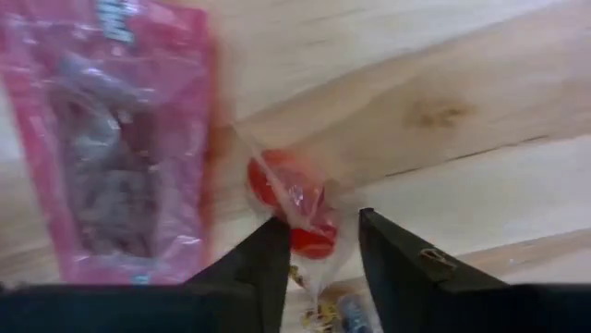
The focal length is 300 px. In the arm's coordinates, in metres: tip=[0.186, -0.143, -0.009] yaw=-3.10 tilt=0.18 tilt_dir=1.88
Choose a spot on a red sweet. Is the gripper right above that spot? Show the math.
Red sweet: at (289, 204)
Where the gripper would land: (325, 221)
Offset right in the picture ≈ -0.014 m
Offset up in the picture ≈ 0.012 m
Picture right, in the arm's axes = (cos(yaw), sin(yaw)) = (cos(-3.10), sin(-3.10)) = (-0.999, -0.042)
Picture up, in the arm's axes = (-sin(yaw), cos(yaw)) = (0.042, -0.999)
Move = offset right * picture right + offset up * picture up = -0.014 * (-0.999, -0.042) + 0.012 * (0.042, -0.999) = (0.014, -0.011) m
Goal = tip + move = (0.186, -0.143) + (0.014, -0.011) = (0.200, -0.154) m
Length of the move = sqrt(0.014^2 + (-0.011)^2) = 0.018 m
Lined up (within 0.02 m)? 0.018 < 0.02, so yes
